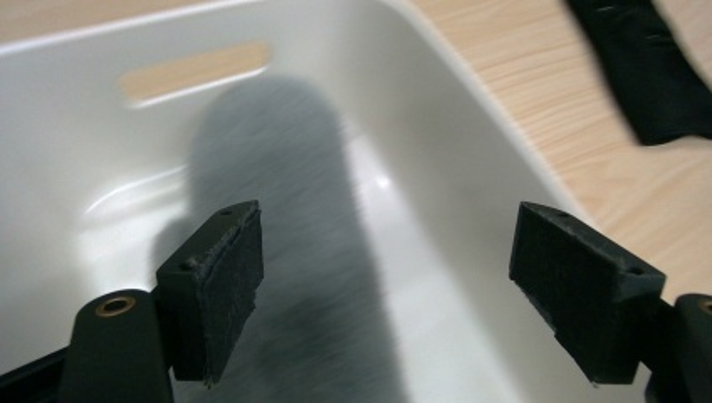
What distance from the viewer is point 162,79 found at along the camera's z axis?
0.251m

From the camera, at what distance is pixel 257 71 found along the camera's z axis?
0.646ft

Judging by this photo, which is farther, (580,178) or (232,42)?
(580,178)

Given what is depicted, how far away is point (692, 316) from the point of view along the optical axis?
0.062 metres

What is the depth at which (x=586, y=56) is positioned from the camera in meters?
0.323

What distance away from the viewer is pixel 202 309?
6.6 cm

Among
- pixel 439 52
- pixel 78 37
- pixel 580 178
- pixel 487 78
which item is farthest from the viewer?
pixel 487 78

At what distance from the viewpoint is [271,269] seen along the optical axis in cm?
20.9

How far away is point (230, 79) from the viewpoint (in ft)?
0.633

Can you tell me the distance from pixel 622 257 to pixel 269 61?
179 mm

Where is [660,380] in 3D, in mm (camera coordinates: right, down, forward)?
(54, 31, 64)

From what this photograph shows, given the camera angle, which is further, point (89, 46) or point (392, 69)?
point (392, 69)

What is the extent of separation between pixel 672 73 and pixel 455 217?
261 millimetres

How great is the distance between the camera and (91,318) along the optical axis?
6.1 cm

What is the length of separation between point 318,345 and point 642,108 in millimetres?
303

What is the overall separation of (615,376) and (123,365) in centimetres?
8.7

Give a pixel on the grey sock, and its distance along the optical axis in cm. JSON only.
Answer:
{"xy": [286, 252], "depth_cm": 21.4}

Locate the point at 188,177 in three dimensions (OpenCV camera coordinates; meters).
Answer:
(-0.103, -0.015, 0.224)
